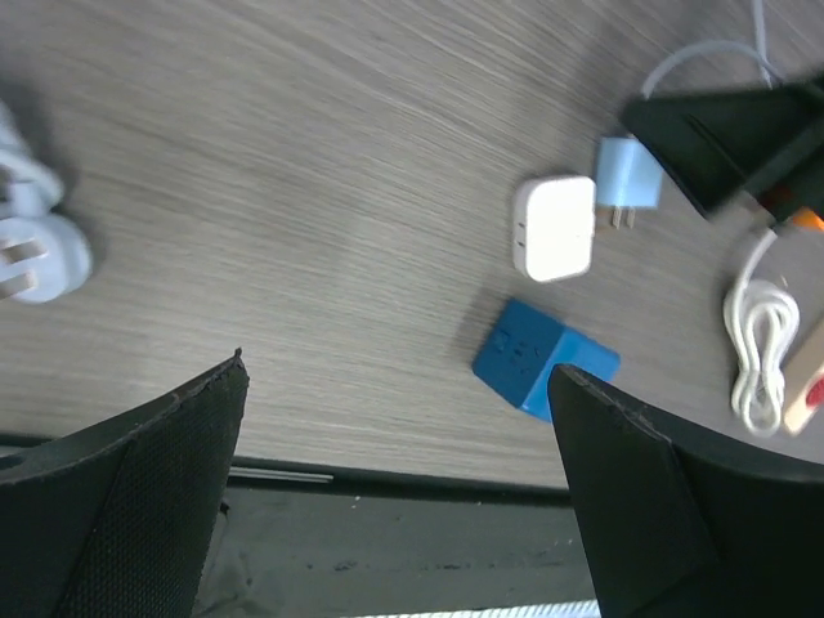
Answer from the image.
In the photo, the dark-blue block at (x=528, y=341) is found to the right of the gripper.
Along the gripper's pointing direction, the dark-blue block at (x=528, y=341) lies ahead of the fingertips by 0.106 m.
